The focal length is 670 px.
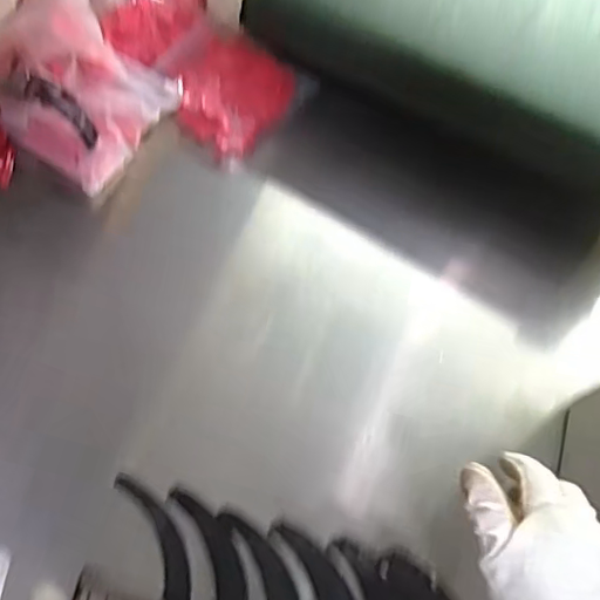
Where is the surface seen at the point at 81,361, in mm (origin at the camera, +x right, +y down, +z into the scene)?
(-197, 55, 579)

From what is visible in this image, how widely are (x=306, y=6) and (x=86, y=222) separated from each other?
0.966 ft

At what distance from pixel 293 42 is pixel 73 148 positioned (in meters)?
0.236

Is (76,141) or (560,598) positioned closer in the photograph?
(560,598)

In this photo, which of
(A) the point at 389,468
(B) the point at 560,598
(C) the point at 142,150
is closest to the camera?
(B) the point at 560,598

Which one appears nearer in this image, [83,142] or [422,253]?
[83,142]

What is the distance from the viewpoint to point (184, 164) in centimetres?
67.0

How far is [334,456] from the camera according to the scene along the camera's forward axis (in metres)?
0.574

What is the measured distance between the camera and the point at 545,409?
618 mm

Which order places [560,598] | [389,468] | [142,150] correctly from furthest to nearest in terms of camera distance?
[142,150]
[389,468]
[560,598]

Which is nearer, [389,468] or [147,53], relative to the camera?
[389,468]

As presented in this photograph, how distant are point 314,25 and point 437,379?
351 mm

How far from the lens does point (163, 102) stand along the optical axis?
25.63 inches

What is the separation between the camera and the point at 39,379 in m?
0.561

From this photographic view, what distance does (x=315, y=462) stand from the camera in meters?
0.568

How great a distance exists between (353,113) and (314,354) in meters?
0.245

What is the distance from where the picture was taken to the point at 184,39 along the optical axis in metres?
0.685

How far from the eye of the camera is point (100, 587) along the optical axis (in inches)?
17.51

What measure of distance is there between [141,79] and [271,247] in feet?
0.699

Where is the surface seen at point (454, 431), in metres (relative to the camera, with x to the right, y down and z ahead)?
(0.131, 0.114, 0.597)

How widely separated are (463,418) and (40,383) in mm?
371

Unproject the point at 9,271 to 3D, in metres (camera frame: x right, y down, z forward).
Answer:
(-0.272, -0.027, 0.597)

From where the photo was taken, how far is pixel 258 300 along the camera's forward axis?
0.619 m
